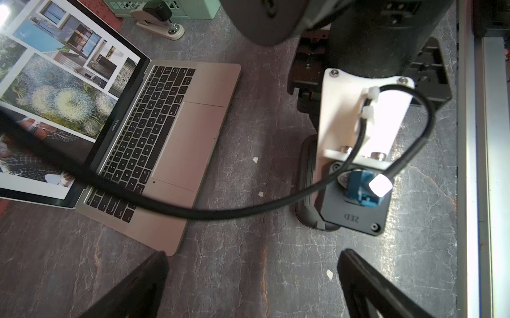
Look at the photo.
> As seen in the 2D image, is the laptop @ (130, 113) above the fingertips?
Yes.
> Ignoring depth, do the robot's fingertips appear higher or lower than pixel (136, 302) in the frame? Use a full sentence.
The robot's fingertips are higher in the frame.
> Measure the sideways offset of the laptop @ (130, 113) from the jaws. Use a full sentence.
Relative to the jaws, the side-to-side position of the laptop @ (130, 113) is 9.4 in to the left.
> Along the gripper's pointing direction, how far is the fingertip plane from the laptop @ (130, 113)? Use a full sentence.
To be level with the laptop @ (130, 113), the gripper must still advance 11.2 in.
